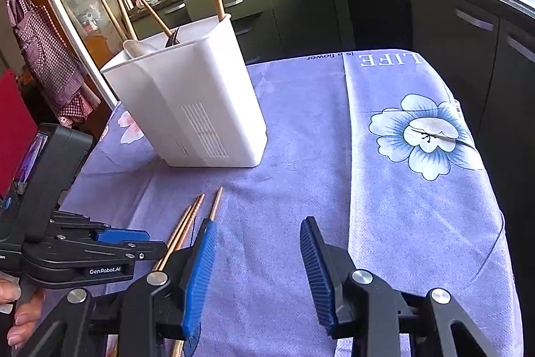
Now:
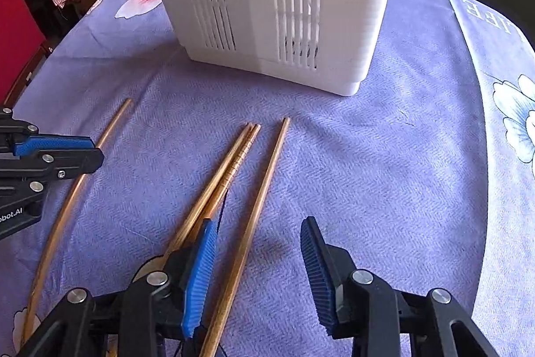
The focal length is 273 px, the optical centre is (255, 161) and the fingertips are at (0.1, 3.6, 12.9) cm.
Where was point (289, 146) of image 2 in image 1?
[222, 201]
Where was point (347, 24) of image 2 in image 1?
[228, 130]
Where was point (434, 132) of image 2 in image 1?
[311, 169]
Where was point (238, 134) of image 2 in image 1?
[194, 202]
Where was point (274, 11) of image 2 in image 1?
[195, 133]
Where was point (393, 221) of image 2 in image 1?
[281, 226]
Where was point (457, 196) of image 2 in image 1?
[328, 202]
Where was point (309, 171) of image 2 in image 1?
[233, 211]
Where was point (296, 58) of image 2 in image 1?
[216, 153]
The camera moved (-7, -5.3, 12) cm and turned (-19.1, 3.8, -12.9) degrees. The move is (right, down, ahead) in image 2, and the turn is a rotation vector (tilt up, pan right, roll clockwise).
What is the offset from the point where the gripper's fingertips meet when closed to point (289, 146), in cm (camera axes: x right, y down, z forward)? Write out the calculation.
Same point in image 1: (222, 201)
Lens distortion: small
Without the rotation = (222, 201) rotated by (19.1, -3.8, 12.9) degrees = (205, 99)
Parallax in x = 205 - 289 = -84 px
Pixels from centre = 205 - 255 = -50 px
Depth = (focal length * move right - pixels from centre * move ahead) / parallax = (273 * (-7) - (-50) * 12) / (-84) = (-1911 - (-600)) / (-84) = -1311 / (-84) = 15.6 cm
Right of the camera = (x - centre x) * depth / focal length = (289 - 255) * 15.6 / 273 = 1.9 cm
Down from the camera = (y - centre y) * depth / focal length = (146 - 161) * 15.6 / 273 = -0.9 cm
Offset = (right, down, depth) - fingertips = (1.9, -0.9, 15.6) - (0.1, 3.6, 12.9) = (1.8, -4.5, 2.7) cm
Is that point where the fingertips would close? no
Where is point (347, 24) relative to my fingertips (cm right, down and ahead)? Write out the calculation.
Same point in image 1: (228, 130)
Lens distortion: too large to triangulate
Depth: about 11.5 cm
Right of the camera: about 4.5 cm
Down from the camera: about -6.7 cm
Offset = (right, down, depth) - fingertips = (4.5, -6.7, 11.5) - (0.1, 3.6, 12.9) = (4.4, -10.3, -1.4) cm
Is that point where the fingertips would close? no
